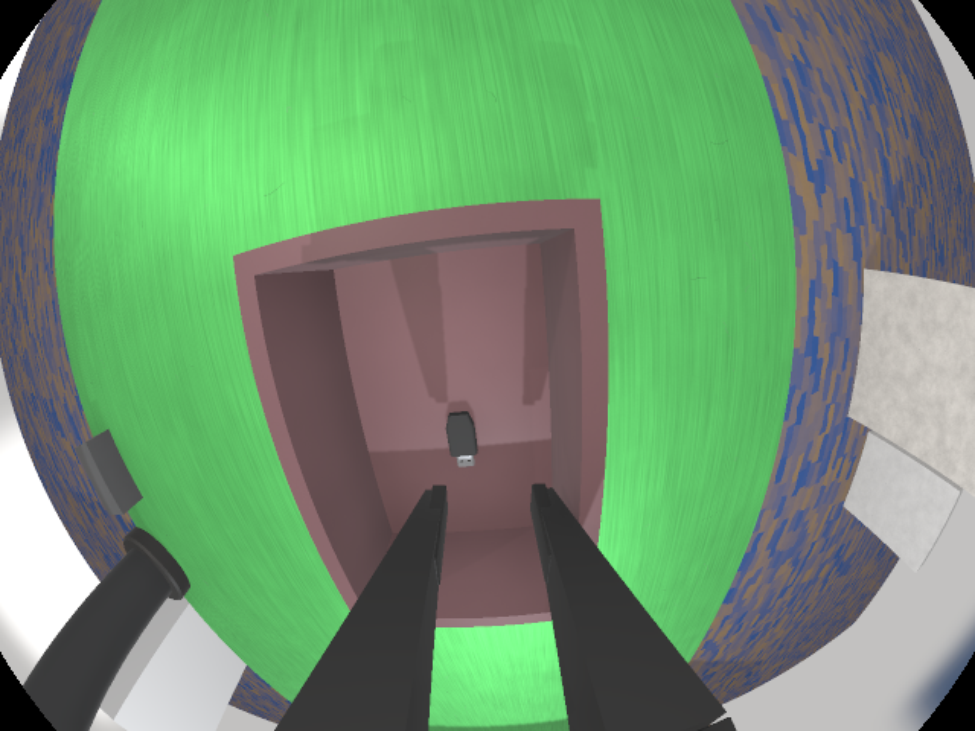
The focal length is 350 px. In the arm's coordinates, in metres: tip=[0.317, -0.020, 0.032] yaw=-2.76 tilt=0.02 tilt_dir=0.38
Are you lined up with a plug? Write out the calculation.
Plug: at (462, 437)
Going straight down, the gripper lands at: (488, 454)
Error right in the picture ~ -0.012 m
Error up in the picture ~ 0.012 m
Picture right, in the arm's axes = (cos(yaw), sin(yaw)) = (cos(-2.76), sin(-2.76)) = (-0.928, -0.372)
Picture up, in the arm's axes = (-sin(yaw), cos(yaw)) = (0.372, -0.928)
Move = error right * picture right + error up * picture up = -0.012 * (-0.928, -0.372) + 0.012 * (0.372, -0.928) = (0.016, -0.007) m
Goal = tip + move = (0.317, -0.020) + (0.016, -0.007) = (0.333, -0.027) m
Distance to move = sqrt(0.016**2 + (-0.007)**2) = 0.017 m
Lined up (within 0.02 m)? 0.017 < 0.02, so yes
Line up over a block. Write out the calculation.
Block: at (111, 471)
Going straight down, the gripper lands at: (488, 454)
Error right in the picture ~ -0.320 m
Error up in the picture ~ -0.046 m
Picture right, in the arm's axes = (cos(yaw), sin(yaw)) = (cos(-2.76), sin(-2.76)) = (-0.928, -0.372)
Picture up, in the arm's axes = (-sin(yaw), cos(yaw)) = (0.372, -0.928)
Move = error right * picture right + error up * picture up = -0.320 * (-0.928, -0.372) + (-0.046) * (0.372, -0.928) = (0.280, 0.162) m
Goal = tip + move = (0.317, -0.020) + (0.280, 0.162) = (0.597, 0.142) m
Distance to move = sqrt(0.280**2 + 0.162**2) = 0.323 m
Lined up before moving (within 0.02 m)? 0.323 >= 0.02, so no
